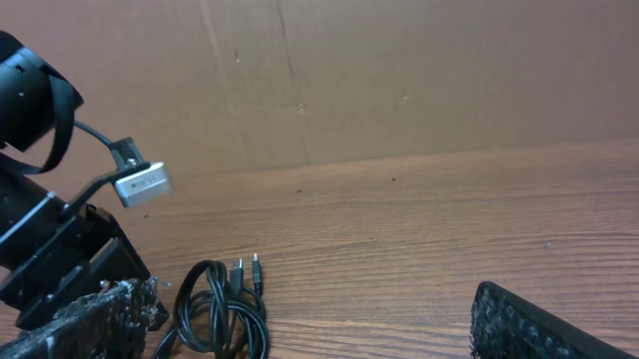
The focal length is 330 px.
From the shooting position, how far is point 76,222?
0.780 ft

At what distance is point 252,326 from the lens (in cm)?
29.0

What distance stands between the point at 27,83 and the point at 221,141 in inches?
18.12

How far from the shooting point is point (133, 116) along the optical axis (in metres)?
0.691

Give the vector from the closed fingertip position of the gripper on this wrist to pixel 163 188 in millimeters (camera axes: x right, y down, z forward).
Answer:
(-128, -26, 175)

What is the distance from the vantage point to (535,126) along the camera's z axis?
551 mm

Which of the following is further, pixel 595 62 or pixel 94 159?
pixel 94 159

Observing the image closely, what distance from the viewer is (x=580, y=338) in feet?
0.207

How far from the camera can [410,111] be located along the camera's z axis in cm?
57.9

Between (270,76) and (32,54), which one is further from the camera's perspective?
(270,76)

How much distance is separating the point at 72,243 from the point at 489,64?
1.932ft

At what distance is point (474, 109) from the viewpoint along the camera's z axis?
55.7cm

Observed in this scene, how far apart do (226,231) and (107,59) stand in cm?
45.6

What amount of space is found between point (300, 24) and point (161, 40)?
27.1 cm

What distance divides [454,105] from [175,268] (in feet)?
1.671

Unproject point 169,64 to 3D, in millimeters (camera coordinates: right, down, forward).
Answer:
(-286, -221, 625)

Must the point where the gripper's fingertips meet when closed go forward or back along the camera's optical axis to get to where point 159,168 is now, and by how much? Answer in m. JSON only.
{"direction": "forward", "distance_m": 0.173}

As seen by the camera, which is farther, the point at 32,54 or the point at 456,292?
the point at 456,292

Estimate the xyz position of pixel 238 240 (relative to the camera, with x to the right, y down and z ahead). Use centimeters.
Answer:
(-11.1, 8.8, 45.7)

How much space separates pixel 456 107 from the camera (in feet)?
1.841

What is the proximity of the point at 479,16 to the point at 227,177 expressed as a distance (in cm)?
53.4

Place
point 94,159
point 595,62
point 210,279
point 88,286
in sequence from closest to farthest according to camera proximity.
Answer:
point 88,286, point 210,279, point 595,62, point 94,159

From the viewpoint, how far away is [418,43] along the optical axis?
0.529 meters

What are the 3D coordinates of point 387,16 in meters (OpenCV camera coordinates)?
(0.114, -0.261, 0.521)

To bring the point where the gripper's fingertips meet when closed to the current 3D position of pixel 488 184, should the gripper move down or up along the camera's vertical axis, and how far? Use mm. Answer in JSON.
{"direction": "up", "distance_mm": 25}

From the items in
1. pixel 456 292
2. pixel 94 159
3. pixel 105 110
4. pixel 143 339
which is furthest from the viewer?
pixel 94 159

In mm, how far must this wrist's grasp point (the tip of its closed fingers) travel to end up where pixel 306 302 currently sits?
257
